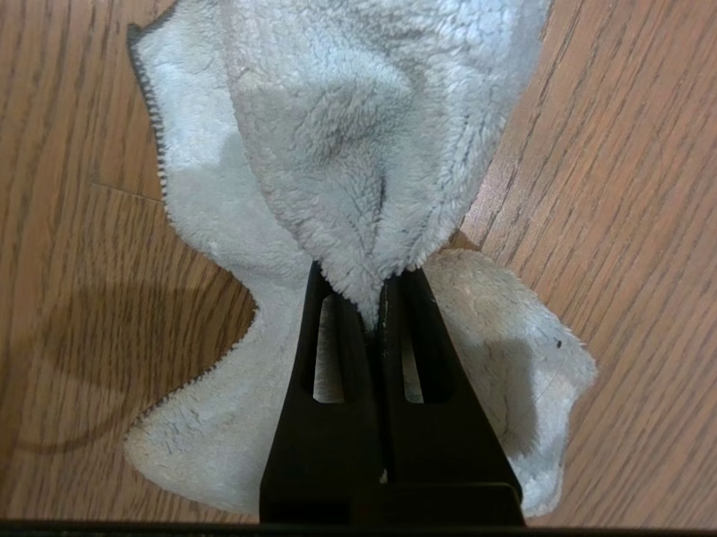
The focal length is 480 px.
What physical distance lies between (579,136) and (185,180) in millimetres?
152

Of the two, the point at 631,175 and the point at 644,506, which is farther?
the point at 644,506

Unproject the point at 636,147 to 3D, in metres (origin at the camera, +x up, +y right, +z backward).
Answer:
(0.048, 0.110, -0.198)

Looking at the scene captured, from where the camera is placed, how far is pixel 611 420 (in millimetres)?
231

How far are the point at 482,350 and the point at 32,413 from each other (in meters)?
0.21

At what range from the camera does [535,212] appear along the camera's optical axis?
20.1 centimetres

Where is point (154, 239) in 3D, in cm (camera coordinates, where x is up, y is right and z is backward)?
(1.3, -8.7, -19.6)

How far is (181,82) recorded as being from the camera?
154 millimetres

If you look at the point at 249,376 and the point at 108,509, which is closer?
the point at 249,376

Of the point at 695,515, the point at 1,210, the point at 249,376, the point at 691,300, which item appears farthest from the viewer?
the point at 695,515

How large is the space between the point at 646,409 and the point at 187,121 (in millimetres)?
234

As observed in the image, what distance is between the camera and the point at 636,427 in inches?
9.15

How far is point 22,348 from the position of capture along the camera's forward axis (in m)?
0.21

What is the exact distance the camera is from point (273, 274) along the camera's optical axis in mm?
155

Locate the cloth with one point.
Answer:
[352,142]

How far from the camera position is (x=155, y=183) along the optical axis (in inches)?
7.44

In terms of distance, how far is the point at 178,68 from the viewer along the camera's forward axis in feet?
0.50

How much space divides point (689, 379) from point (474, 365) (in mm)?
149
